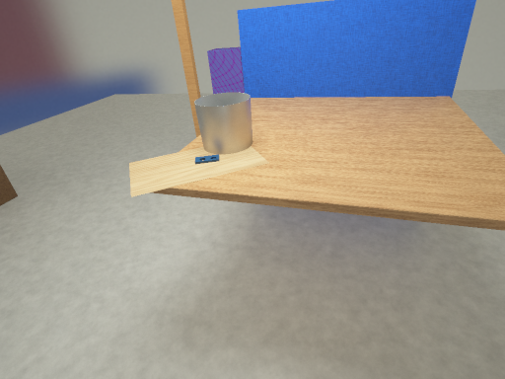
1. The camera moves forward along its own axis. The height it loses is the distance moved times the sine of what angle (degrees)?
30°.
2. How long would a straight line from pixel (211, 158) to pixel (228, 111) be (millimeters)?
179 millimetres.
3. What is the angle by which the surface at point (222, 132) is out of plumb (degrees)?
2°.
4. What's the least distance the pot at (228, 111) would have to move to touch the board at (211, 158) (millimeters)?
18 millimetres.
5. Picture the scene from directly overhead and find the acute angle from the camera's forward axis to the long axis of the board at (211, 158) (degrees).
86°.
